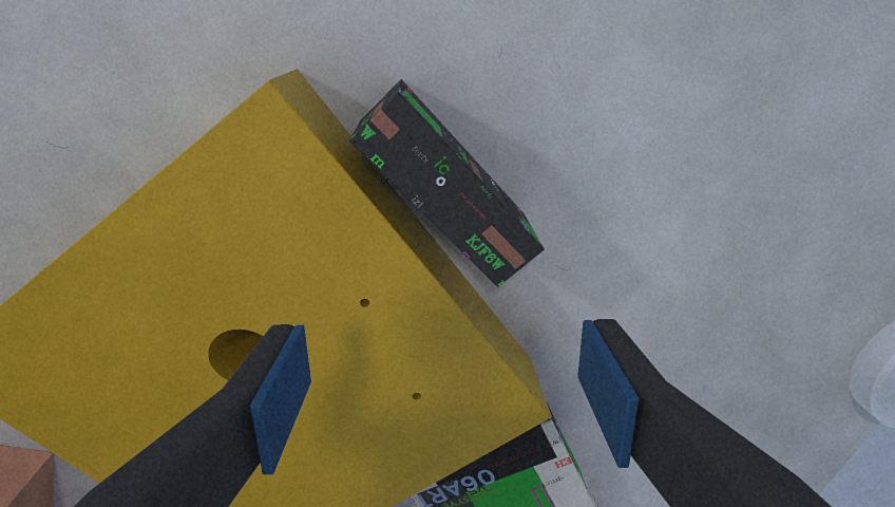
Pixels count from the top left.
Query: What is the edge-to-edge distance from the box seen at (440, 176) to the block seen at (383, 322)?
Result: approximately 0.9cm
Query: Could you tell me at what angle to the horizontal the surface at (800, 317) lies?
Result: approximately 0°
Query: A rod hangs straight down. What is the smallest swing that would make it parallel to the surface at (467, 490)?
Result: approximately 90°
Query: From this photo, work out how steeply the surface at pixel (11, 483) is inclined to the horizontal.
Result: approximately 90°
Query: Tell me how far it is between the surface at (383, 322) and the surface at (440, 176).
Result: approximately 7.6cm
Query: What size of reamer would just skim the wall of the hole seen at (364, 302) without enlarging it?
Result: approximately 0.5cm
